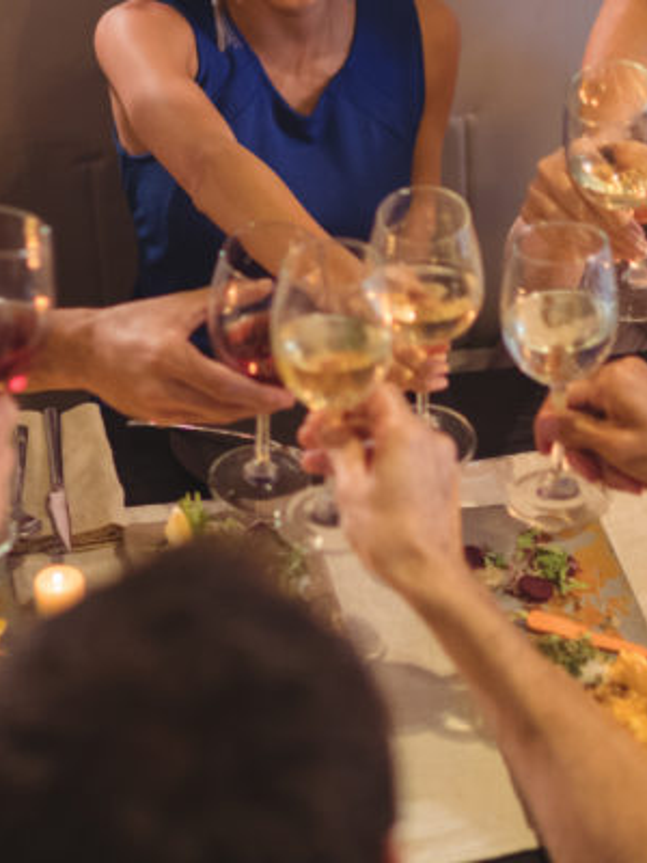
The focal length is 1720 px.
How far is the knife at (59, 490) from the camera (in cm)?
167.7
